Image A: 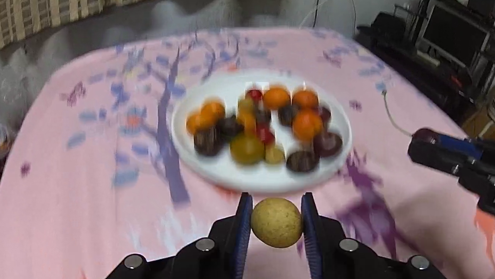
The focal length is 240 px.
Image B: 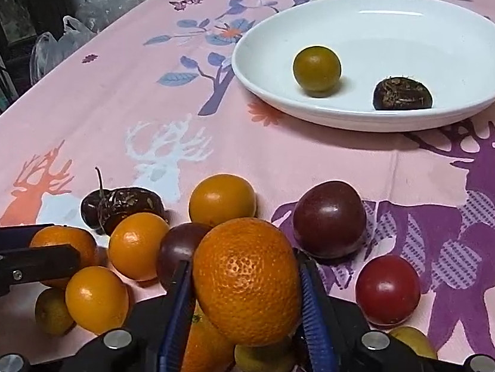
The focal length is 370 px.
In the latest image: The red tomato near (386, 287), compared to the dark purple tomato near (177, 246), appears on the right side in the image.
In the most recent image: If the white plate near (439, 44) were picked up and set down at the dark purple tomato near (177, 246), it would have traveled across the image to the left.
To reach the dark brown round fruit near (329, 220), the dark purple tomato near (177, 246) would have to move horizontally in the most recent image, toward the right.
